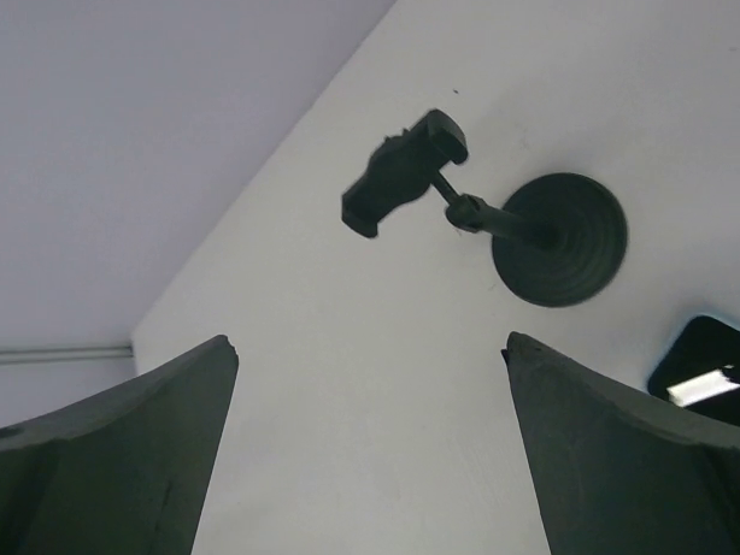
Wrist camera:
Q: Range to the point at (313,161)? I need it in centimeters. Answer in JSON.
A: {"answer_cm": 62.7}
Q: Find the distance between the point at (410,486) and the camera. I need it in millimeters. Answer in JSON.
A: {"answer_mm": 482}
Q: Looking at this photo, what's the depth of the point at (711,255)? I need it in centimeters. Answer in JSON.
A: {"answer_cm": 31.7}
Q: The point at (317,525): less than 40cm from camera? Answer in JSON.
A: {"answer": false}
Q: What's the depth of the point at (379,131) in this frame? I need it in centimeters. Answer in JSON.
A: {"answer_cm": 54.8}
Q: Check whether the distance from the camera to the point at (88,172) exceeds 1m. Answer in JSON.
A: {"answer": false}
